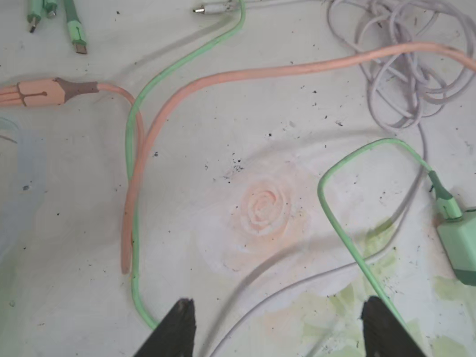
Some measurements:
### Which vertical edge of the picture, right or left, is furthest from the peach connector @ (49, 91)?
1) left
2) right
2

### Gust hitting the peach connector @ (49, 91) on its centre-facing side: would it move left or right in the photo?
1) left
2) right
1

